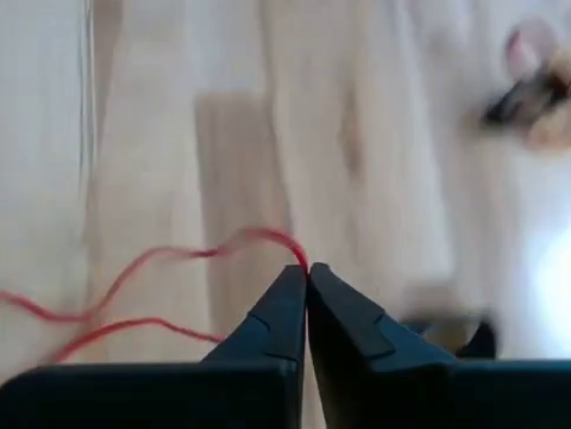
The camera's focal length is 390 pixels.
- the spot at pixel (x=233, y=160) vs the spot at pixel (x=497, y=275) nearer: the spot at pixel (x=233, y=160)
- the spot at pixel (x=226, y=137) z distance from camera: 7in
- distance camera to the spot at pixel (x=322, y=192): 8in
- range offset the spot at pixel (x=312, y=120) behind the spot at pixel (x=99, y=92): 1in
